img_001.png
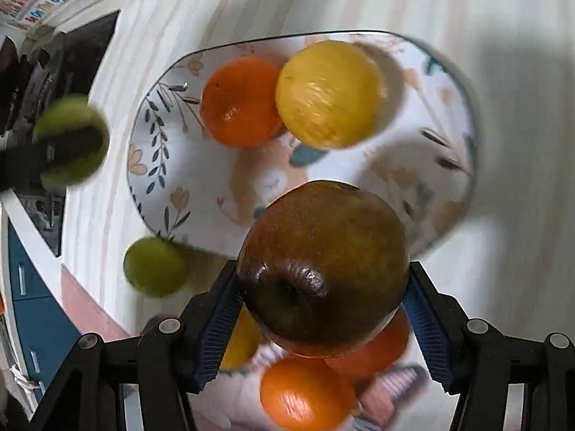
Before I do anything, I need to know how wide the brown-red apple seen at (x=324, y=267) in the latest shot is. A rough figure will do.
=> 55 mm
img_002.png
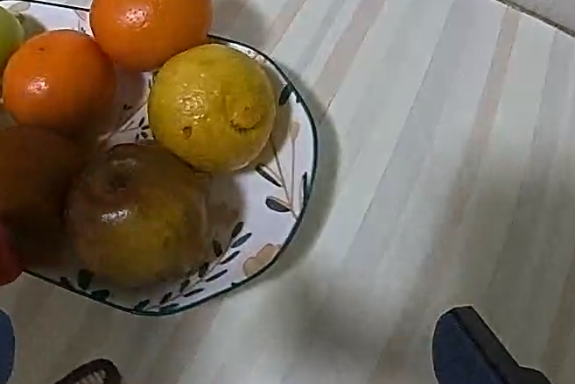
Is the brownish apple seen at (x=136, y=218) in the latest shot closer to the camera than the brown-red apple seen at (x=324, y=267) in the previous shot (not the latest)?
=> no
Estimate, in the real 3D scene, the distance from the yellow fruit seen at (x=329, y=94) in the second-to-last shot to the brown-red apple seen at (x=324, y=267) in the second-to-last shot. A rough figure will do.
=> 90 mm
